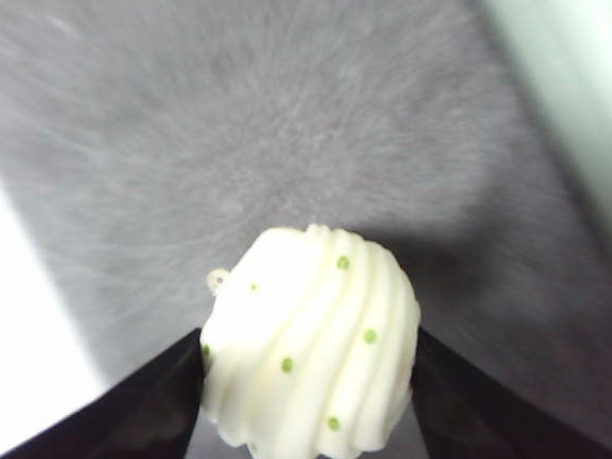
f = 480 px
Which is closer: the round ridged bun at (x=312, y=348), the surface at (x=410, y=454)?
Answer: the round ridged bun at (x=312, y=348)
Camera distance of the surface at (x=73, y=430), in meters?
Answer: roughly 0.077 meters
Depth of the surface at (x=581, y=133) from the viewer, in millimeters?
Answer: roughly 107 millimeters
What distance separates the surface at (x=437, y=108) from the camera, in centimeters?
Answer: roughly 15.1 centimeters
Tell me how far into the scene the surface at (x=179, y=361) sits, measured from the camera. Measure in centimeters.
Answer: roughly 10.2 centimeters
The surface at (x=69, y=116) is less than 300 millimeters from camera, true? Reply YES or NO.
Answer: YES
